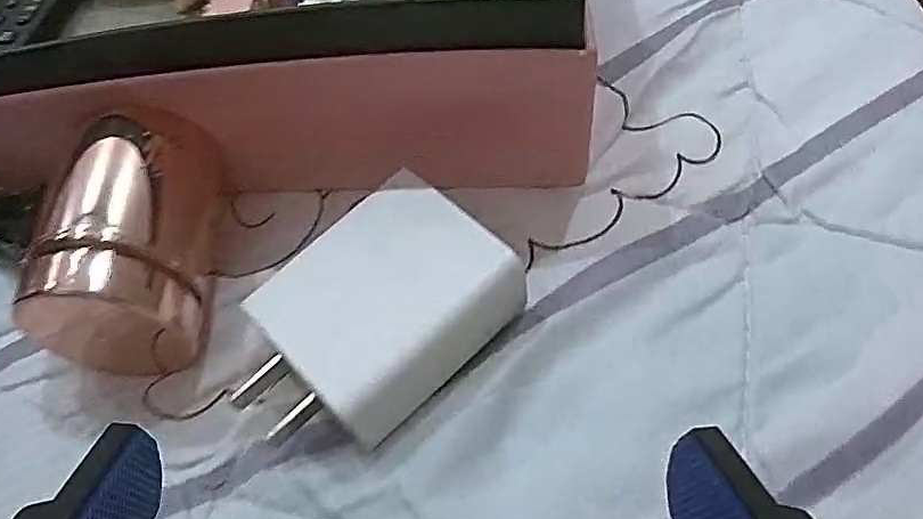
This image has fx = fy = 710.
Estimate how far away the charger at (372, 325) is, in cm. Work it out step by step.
Real size ≈ 4.1 cm
Endpoints: (303, 249), (433, 393)
Apparent size = √((433 - 303)² + (393 - 249)²) = 194 px
Depth = focal length × real size / apparent size = 710 × 4.1 / 194 = 15.0 cm
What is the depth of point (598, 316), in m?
0.15
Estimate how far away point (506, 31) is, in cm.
13.7
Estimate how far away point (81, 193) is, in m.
0.15
